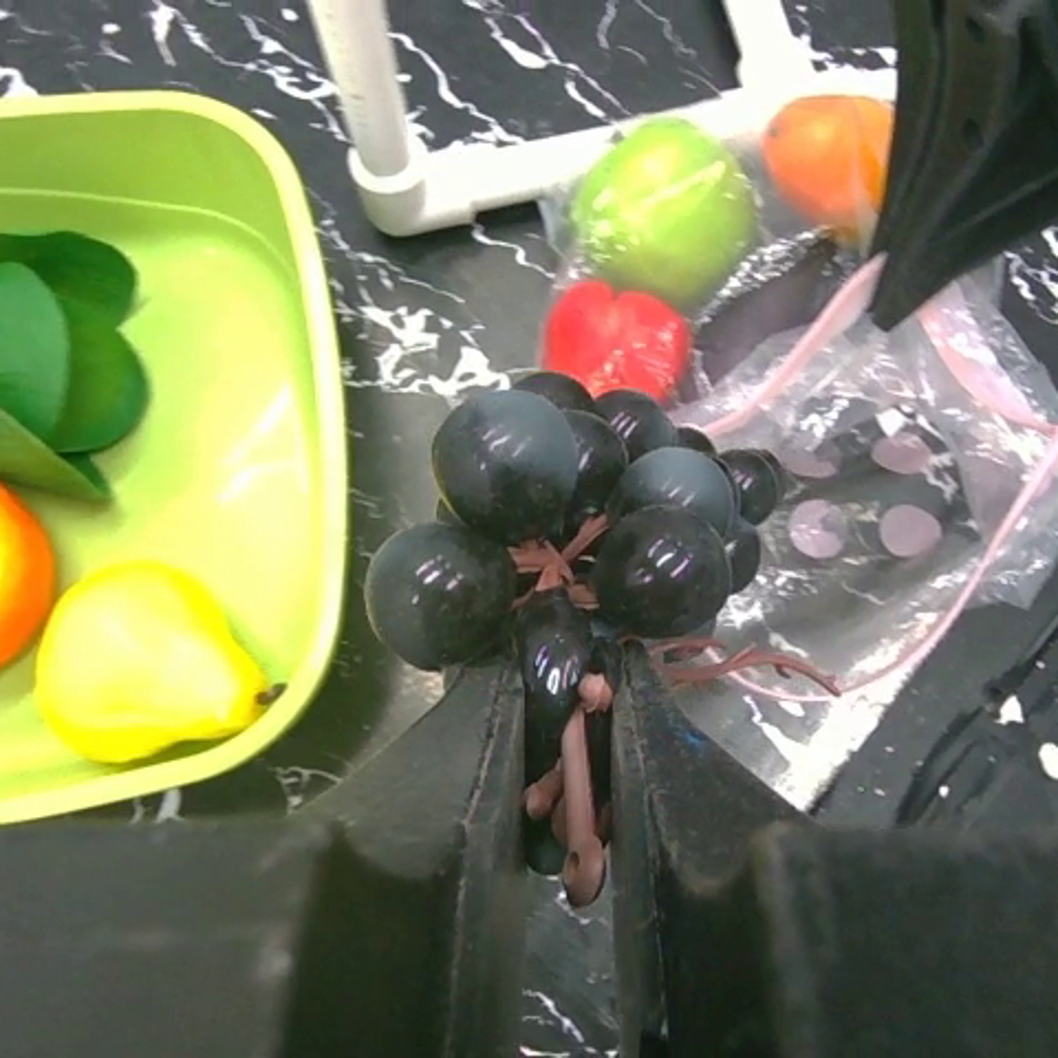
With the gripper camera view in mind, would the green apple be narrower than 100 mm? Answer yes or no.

Yes.

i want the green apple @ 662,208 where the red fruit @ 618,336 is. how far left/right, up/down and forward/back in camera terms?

Left by 18 mm, down by 52 mm and back by 4 mm.

